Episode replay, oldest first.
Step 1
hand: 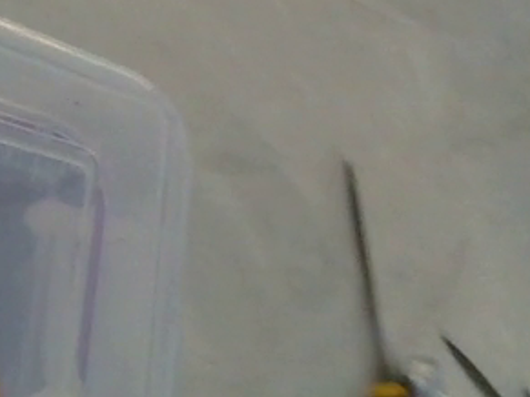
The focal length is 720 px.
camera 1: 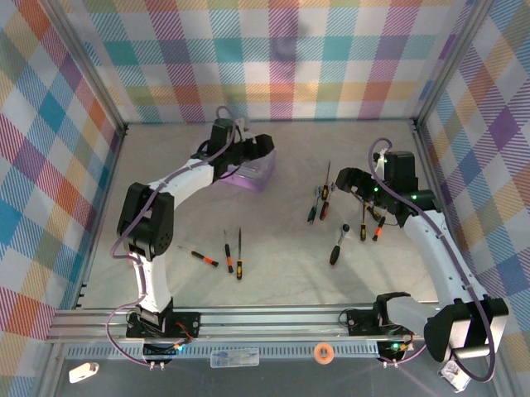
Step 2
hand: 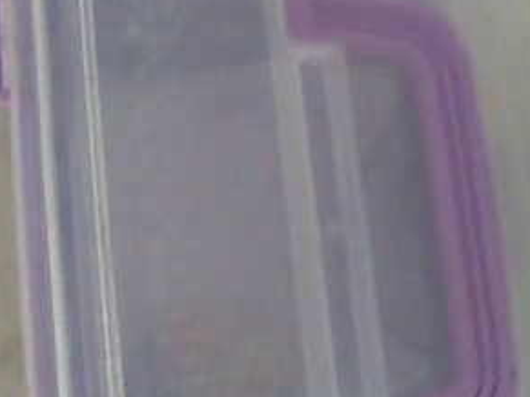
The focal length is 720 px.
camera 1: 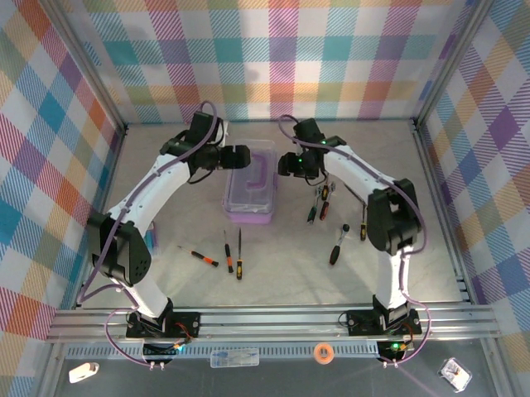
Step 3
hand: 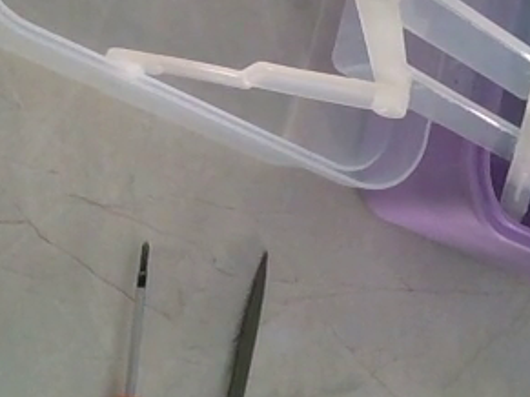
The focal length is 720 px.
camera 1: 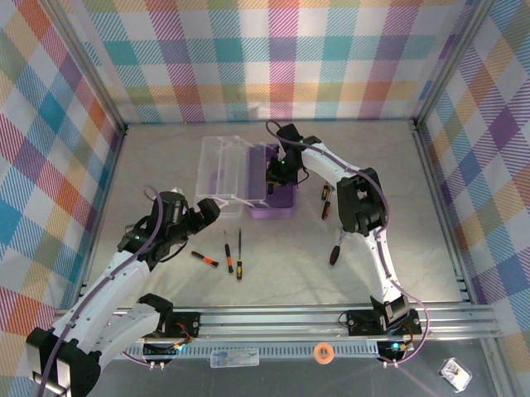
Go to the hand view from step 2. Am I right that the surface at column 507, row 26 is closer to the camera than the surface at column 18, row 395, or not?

nope

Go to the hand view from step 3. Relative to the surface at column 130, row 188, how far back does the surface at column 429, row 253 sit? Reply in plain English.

Roughly 77 mm.

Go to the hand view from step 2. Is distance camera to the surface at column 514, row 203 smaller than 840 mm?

yep

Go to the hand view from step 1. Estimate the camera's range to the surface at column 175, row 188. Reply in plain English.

It's roughly 299 mm from the lens.

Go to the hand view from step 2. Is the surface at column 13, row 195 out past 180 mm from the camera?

yep

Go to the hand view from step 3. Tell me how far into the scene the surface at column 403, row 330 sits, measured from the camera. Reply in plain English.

Depth: 310 mm.

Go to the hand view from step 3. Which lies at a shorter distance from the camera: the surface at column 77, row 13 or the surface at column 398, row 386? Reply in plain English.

Closer: the surface at column 77, row 13

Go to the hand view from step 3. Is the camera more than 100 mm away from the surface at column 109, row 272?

yep

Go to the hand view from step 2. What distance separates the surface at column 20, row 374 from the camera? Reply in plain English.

Roughly 270 mm from the viewpoint.

